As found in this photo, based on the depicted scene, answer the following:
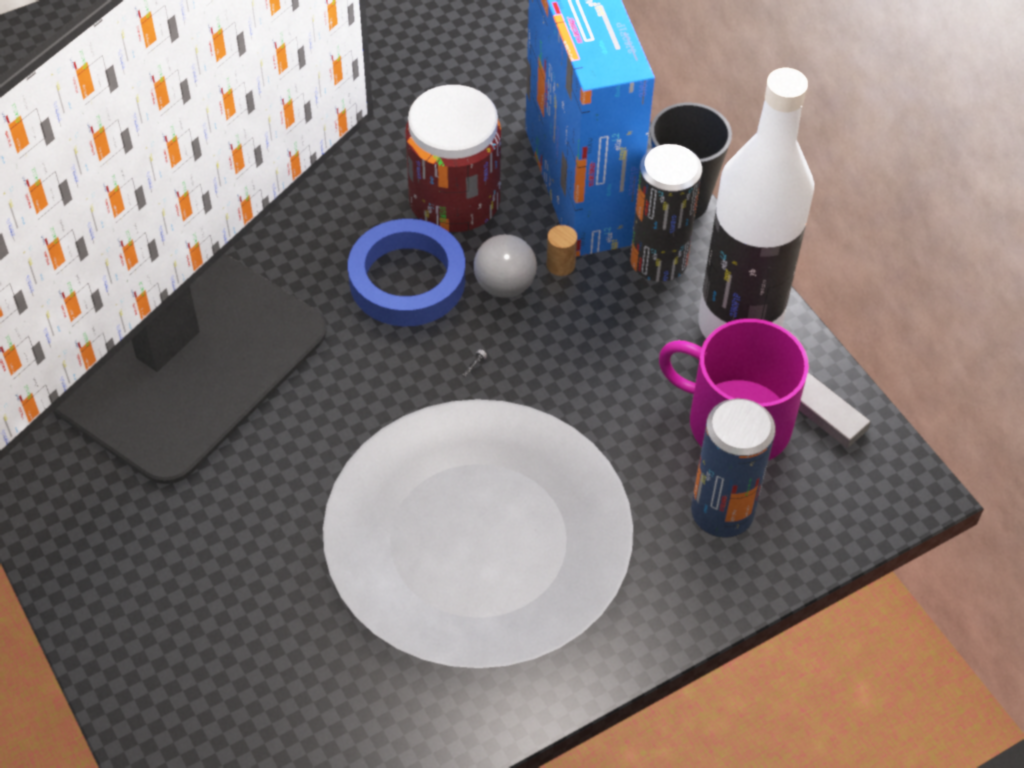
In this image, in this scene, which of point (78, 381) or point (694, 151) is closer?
point (78, 381)

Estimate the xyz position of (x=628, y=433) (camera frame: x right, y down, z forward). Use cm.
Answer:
(10.1, 4.3, 151.1)

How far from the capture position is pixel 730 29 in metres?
2.119

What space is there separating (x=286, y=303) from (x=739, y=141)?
842 mm

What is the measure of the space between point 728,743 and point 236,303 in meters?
0.965

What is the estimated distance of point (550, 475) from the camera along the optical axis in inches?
58.11

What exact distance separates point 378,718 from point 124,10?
56.2 cm

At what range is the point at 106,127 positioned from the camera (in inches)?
50.16

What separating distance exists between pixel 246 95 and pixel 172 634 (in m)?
0.435

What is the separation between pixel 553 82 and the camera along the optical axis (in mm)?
1548

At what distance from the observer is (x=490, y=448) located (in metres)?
1.490

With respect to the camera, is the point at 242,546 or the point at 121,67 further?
the point at 242,546

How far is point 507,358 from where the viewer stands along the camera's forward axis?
1.555 metres

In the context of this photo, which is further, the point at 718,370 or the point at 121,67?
the point at 718,370

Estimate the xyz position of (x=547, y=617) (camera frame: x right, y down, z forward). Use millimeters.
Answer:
(28, 186, 1395)

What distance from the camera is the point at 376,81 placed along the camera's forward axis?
68.92 inches

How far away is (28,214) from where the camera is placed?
1.250 meters
